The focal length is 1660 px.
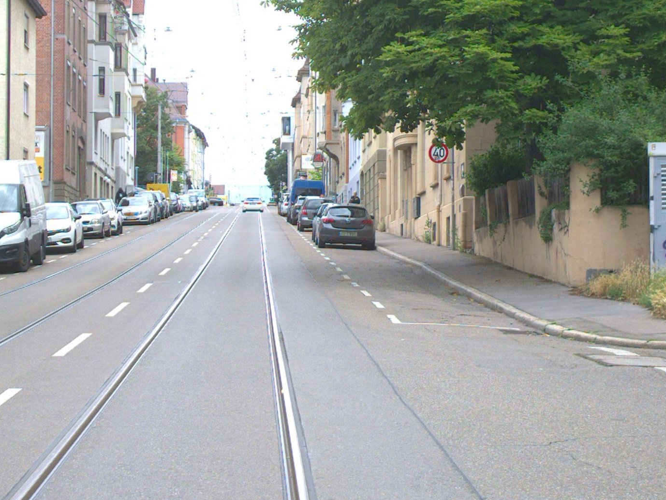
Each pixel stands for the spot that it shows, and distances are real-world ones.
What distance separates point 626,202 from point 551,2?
507 cm

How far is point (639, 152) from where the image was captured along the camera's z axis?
28.2 metres

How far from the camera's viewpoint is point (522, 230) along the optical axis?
3575cm

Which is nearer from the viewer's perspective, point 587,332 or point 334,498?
point 334,498

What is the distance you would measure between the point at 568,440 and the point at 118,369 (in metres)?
5.72

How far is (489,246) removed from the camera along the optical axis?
136ft

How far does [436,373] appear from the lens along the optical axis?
15.6 meters

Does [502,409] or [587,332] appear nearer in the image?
[502,409]

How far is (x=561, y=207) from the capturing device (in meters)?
31.1

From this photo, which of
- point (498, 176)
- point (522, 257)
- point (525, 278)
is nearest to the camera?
point (525, 278)

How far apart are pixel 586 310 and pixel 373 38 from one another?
12.5 m

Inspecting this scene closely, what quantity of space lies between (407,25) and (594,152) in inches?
205

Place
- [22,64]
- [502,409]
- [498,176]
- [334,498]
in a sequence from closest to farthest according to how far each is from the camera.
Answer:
[334,498], [502,409], [498,176], [22,64]

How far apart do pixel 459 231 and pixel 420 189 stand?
1181cm

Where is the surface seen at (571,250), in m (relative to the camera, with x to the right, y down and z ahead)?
(4.33, 0.02, 30.17)

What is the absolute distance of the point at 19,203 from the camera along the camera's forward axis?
38537mm

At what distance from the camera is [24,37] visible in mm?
63883

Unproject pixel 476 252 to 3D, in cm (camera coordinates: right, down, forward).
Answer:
(369, 6, 4277)

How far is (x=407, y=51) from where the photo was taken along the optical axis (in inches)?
1211

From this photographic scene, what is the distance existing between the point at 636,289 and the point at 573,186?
4620 millimetres

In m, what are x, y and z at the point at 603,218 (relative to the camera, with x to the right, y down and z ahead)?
(4.66, -0.55, 28.73)

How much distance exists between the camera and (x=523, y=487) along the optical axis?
9331 millimetres

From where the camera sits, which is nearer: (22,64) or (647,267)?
(647,267)
